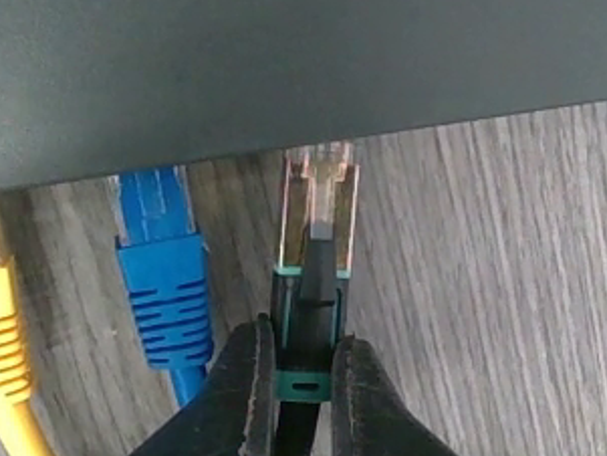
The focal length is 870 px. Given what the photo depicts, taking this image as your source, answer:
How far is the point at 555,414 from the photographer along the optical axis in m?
0.175

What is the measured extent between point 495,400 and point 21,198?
0.318ft

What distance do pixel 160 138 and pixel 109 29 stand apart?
16 mm

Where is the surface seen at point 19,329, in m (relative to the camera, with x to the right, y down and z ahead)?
(-0.043, 0.015, 0.133)

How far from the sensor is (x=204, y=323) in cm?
13.7

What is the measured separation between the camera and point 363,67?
4.89 inches

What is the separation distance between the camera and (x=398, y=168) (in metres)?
0.157

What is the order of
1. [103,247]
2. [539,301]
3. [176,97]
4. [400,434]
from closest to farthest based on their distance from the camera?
[400,434], [176,97], [103,247], [539,301]

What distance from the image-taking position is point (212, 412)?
103 mm

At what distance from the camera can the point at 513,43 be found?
0.425 feet

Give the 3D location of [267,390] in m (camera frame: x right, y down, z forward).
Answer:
(-0.005, 0.022, 0.116)

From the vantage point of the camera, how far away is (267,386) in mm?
117

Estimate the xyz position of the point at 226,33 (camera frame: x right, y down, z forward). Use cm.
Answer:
(-1.0, -2.6, 11.9)

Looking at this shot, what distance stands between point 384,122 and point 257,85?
0.064 ft

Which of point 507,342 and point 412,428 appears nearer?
point 412,428

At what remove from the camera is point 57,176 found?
11.9cm

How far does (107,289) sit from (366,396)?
2.35 inches

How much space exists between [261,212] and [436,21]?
0.047m

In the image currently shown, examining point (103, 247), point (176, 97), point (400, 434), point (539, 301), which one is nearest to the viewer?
point (400, 434)

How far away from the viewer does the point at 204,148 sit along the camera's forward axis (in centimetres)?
12.2

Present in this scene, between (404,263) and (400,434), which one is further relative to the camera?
(404,263)

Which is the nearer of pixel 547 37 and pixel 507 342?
pixel 547 37
